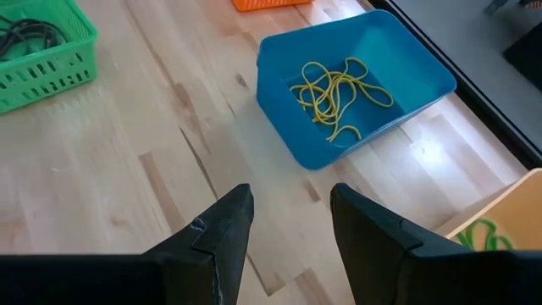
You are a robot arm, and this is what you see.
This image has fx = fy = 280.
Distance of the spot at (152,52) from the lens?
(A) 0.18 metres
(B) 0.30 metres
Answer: (B)
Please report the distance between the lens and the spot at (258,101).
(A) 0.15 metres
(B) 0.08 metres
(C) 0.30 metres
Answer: (C)
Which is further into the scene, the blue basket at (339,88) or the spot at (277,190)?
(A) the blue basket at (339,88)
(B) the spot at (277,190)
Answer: (A)
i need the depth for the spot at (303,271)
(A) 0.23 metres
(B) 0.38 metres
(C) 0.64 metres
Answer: (A)
